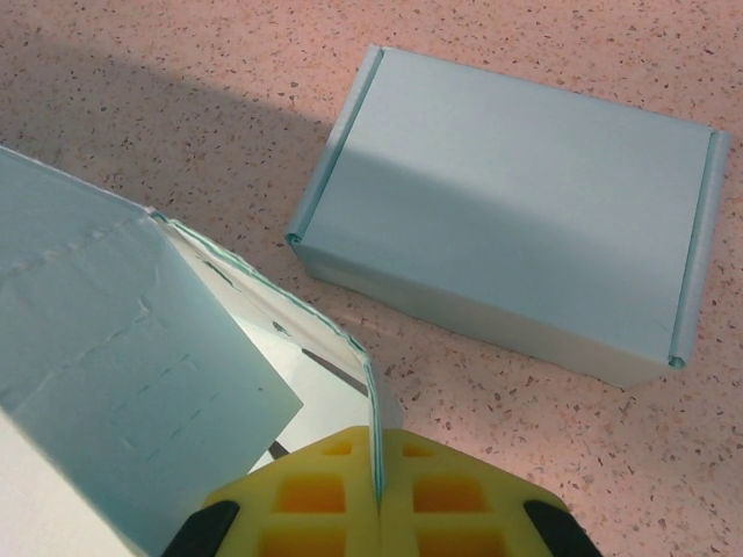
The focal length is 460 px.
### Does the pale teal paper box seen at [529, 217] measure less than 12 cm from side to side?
No.

